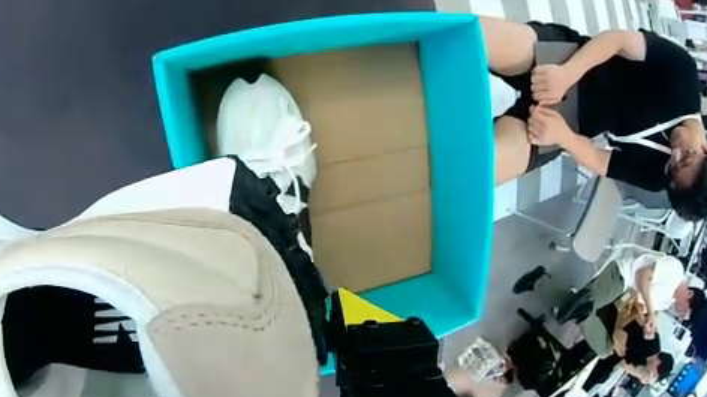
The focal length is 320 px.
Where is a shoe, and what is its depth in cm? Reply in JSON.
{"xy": [262, 128], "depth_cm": 30.8}
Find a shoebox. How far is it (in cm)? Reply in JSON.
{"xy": [388, 87], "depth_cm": 38.7}
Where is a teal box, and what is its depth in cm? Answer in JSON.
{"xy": [445, 297], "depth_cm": 40.3}
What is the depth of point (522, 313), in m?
1.68
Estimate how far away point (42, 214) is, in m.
0.35
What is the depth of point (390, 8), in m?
0.37
